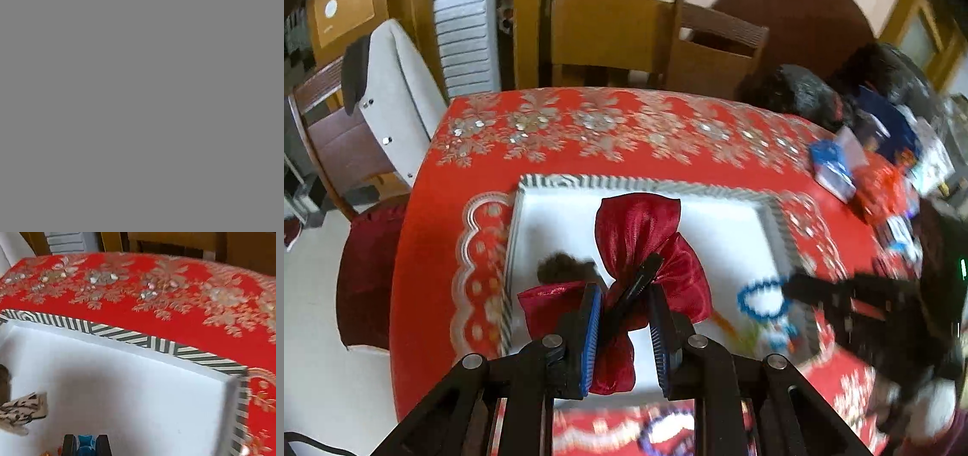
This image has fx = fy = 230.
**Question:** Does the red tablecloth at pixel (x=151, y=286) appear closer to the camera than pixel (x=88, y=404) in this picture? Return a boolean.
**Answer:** false

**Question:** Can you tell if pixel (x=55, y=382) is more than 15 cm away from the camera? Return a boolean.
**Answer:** true

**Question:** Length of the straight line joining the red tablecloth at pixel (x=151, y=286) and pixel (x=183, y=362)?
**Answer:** 17.0 cm

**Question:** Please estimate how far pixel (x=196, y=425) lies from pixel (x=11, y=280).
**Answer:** 45.0 cm

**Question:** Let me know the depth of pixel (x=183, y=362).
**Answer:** 24.2 cm

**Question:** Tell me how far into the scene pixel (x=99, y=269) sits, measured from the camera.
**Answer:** 41.3 cm

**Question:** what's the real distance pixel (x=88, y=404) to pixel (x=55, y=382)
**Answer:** 5.1 cm

